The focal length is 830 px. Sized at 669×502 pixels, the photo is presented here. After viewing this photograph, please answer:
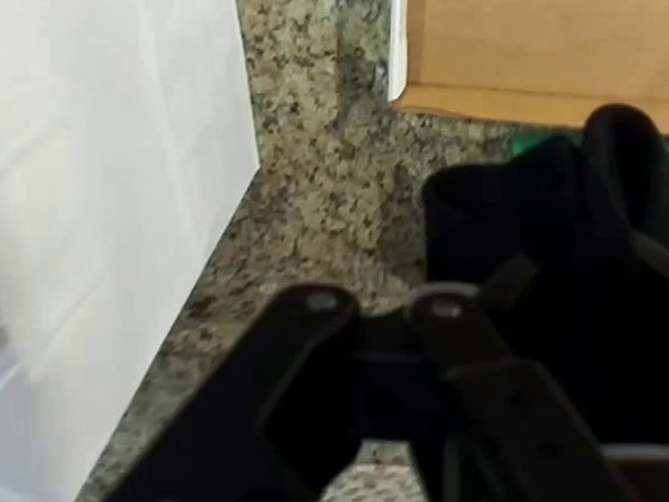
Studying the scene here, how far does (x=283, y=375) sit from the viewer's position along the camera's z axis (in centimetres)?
11.2

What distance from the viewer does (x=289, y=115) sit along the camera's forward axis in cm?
62.9

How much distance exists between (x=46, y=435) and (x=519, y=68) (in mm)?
387

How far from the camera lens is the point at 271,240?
2.252ft

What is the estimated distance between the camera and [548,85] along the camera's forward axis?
0.584 meters

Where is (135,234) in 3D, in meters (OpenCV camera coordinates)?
(-0.102, -0.009, 0.445)

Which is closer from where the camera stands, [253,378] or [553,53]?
[253,378]

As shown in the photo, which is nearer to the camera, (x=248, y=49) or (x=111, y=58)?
(x=111, y=58)

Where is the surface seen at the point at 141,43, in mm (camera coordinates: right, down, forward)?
(-101, -110, 448)

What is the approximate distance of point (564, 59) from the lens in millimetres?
572

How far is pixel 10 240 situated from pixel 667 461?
0.983 feet

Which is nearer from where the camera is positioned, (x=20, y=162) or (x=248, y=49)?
(x=20, y=162)

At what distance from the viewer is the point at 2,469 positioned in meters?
0.377

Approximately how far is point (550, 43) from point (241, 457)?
0.524 m

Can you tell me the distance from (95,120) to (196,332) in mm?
270

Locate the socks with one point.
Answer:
(547, 205)

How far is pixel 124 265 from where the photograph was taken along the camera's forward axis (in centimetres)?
43.5

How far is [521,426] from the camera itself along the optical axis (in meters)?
0.092
